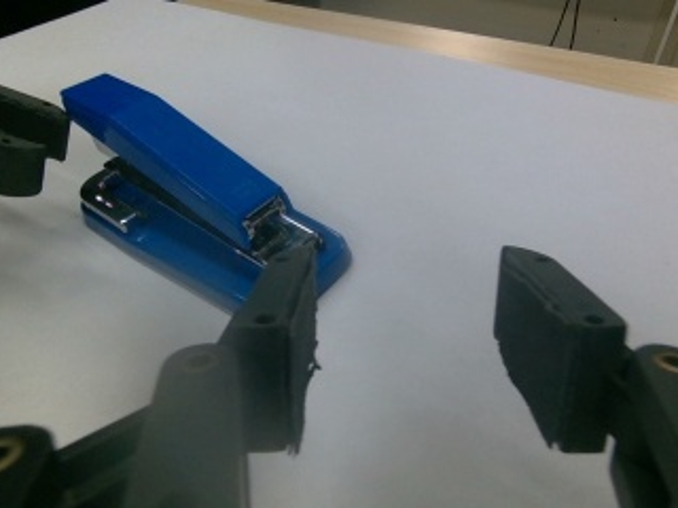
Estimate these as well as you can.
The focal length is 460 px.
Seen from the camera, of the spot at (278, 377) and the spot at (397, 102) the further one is the spot at (397, 102).
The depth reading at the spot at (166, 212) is 20.0 centimetres.
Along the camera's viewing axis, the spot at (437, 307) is 16.7 centimetres out.
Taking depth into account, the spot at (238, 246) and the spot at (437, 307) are 7.6 centimetres apart.
